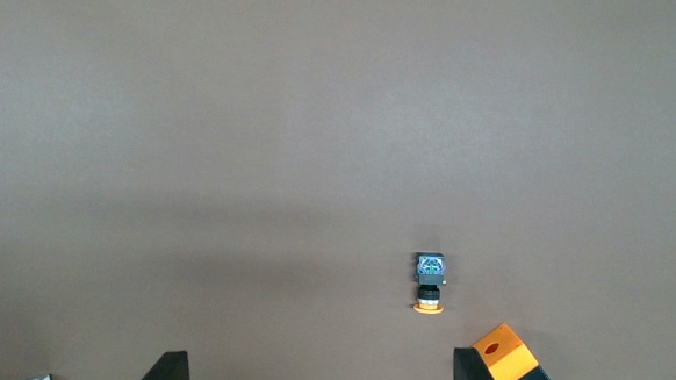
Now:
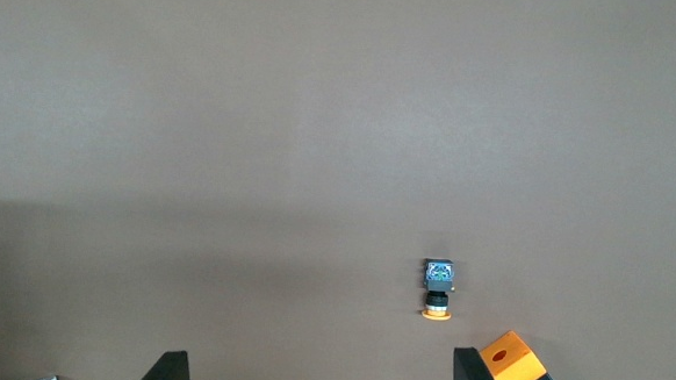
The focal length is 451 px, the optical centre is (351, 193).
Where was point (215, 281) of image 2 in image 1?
[207, 278]
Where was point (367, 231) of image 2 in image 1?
[358, 226]
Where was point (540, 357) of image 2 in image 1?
[533, 349]
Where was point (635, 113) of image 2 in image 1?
[627, 103]
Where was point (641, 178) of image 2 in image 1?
[633, 169]
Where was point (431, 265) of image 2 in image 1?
[422, 259]
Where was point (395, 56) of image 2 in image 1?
[384, 49]
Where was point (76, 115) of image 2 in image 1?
[64, 113]
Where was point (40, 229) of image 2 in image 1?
[30, 228]
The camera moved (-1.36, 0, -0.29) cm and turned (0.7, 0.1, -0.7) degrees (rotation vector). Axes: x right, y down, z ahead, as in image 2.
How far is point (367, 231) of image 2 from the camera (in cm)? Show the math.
In image 1: (358, 226)
Lens distortion: small
With the camera's turn undone = (358, 226) rotated by (-0.7, -0.1, 0.7) degrees = (357, 232)
Parallax in x = 357 - 367 = -10 px
Pixels from centre = 357 - 351 = 6 px
Depth = (focal length * move right - pixels from centre * move ahead) / parallax = (451 * (-1.36) - 6 * (-0.29)) / (-10) = (-613.36 - (-1.74)) / (-10) = -611.62 / (-10) = 61.2 cm
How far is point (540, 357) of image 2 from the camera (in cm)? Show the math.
In image 1: (533, 349)
Lens distortion: small
With the camera's turn undone = (533, 349) rotated by (-0.7, -0.1, 0.7) degrees = (531, 357)
Parallax in x = 531 - 540 = -9 px, too small to triangulate
Depth: about 62.0 cm
